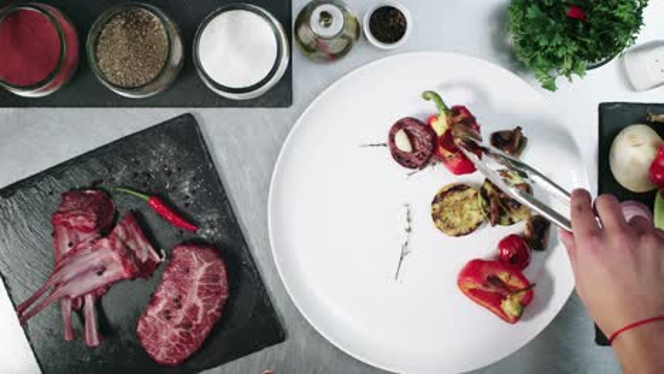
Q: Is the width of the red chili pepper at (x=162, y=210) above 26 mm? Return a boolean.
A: false
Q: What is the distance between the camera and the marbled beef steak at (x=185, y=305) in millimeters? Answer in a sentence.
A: That's 947 mm.
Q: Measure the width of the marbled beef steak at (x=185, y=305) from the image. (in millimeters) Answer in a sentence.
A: It measures about 67 mm.
